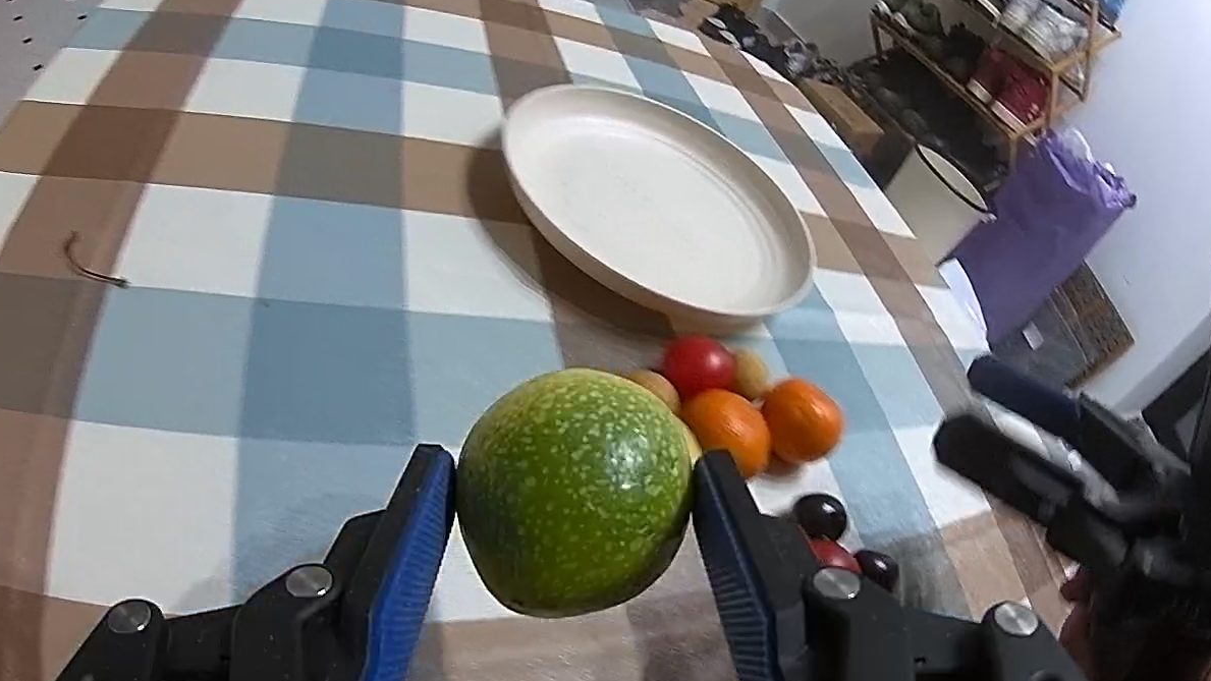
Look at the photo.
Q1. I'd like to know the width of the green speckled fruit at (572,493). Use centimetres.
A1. 4.3 centimetres

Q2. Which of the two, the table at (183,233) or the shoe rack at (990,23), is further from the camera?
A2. the shoe rack

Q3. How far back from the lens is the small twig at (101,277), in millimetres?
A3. 206 millimetres

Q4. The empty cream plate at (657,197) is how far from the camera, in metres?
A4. 0.383 metres

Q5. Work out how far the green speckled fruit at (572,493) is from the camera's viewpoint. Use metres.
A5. 0.102 metres

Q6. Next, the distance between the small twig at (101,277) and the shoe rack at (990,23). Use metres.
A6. 1.806 metres

